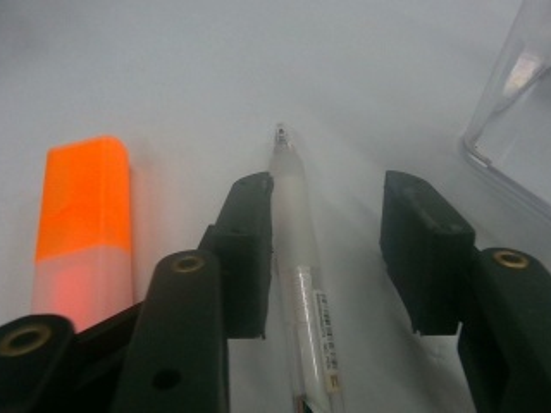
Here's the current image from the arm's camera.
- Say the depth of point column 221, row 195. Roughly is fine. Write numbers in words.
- thirteen centimetres
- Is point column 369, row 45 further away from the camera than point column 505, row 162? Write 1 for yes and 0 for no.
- 1
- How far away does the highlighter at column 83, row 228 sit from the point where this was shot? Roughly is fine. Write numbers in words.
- eleven centimetres
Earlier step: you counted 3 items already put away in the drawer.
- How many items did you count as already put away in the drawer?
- 3 items
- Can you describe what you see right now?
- A pen lies on a white surface between my dark gripper jaws, with an orange-capped object to the left and part of a clear plastic container to the right.
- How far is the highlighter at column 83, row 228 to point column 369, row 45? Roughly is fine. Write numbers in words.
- thirteen centimetres
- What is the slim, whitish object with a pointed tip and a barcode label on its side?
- A pen
